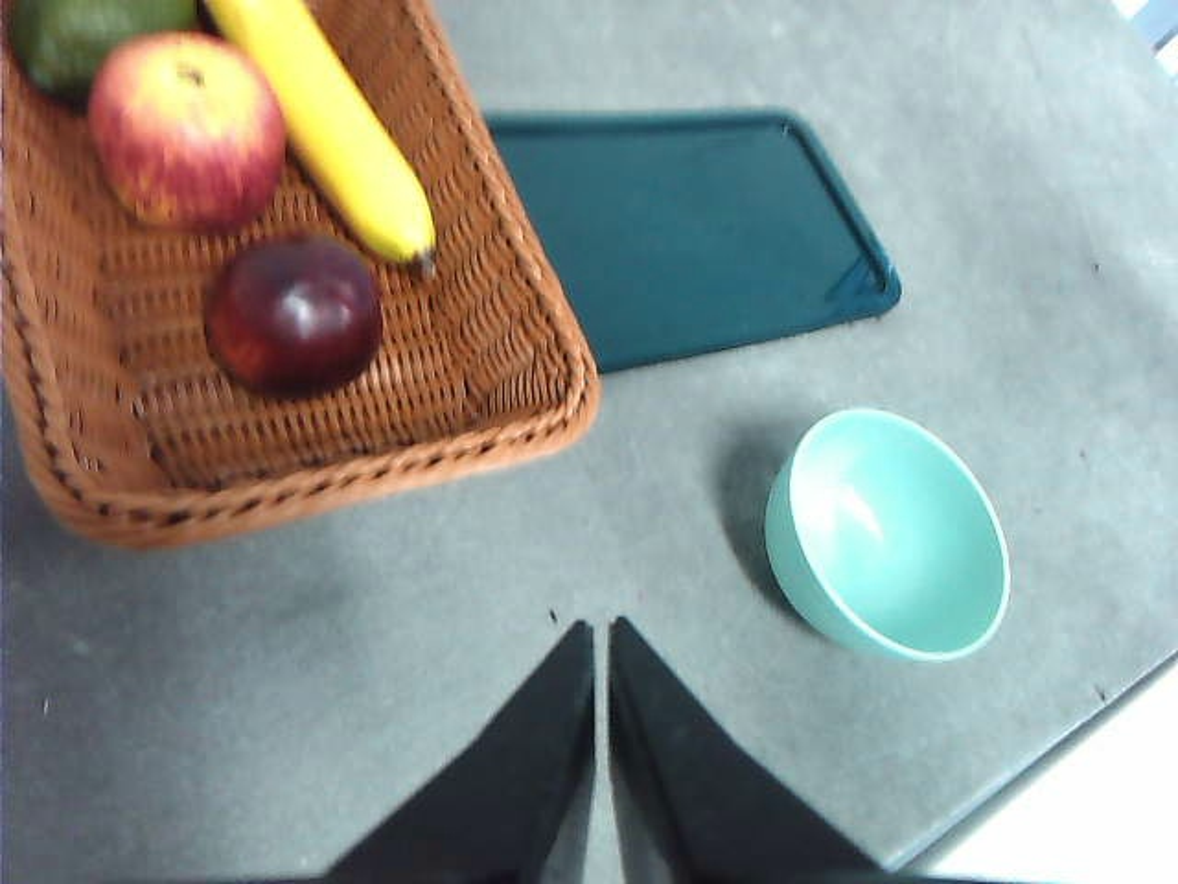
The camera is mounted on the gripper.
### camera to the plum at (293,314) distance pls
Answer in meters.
about 0.293 meters

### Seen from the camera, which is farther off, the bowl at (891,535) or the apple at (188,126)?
the bowl

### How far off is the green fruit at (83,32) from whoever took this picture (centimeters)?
about 32.0 centimeters

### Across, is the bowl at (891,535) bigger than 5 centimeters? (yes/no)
yes

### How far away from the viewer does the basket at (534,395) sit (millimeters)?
about 344 millimeters

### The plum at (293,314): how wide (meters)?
about 0.063 meters

